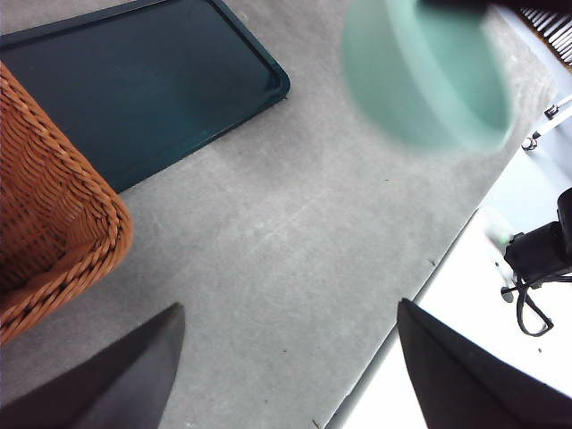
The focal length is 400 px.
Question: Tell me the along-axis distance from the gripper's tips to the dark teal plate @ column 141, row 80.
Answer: 30 cm

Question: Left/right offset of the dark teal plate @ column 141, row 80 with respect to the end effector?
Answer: left: 14 cm

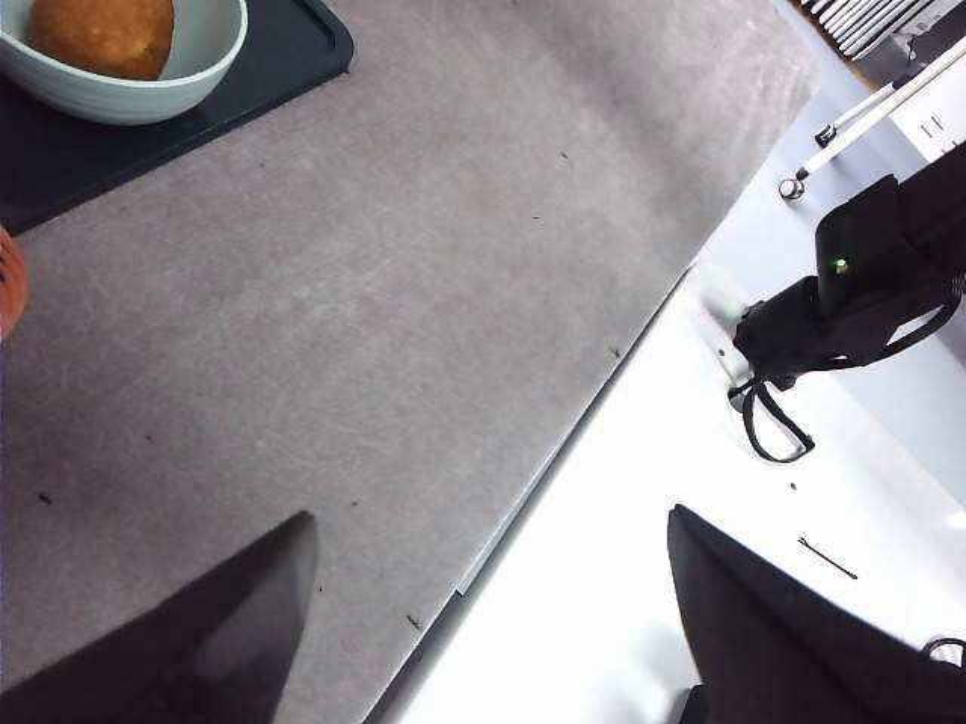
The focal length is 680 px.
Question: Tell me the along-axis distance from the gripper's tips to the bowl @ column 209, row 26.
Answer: 28 cm

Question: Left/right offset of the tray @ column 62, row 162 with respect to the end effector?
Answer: left: 20 cm

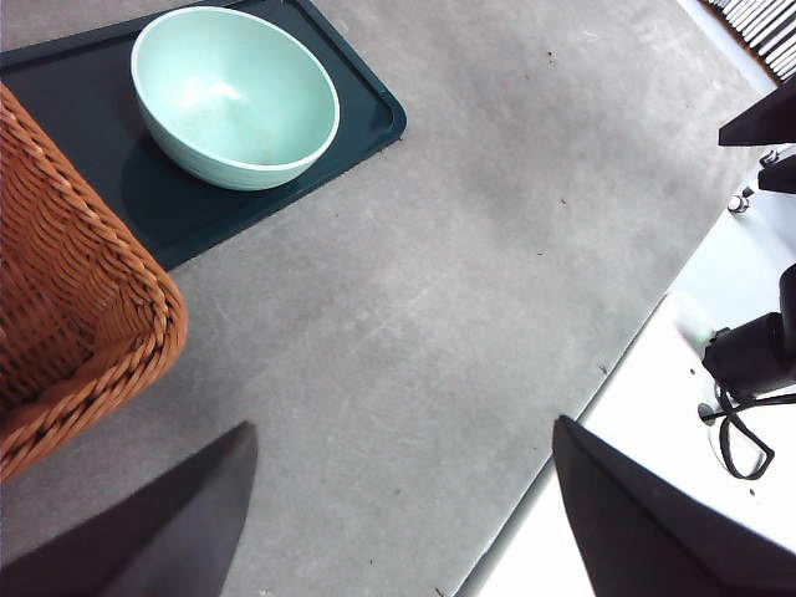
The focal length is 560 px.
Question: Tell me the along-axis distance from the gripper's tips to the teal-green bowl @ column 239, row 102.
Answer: 31 cm

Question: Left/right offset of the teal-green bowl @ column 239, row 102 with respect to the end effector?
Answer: left: 12 cm

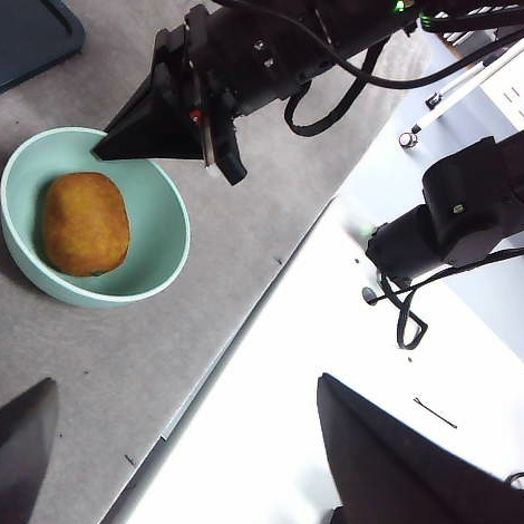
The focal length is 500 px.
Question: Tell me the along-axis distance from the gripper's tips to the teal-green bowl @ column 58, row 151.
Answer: 23 cm

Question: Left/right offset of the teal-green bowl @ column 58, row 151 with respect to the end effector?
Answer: left: 8 cm

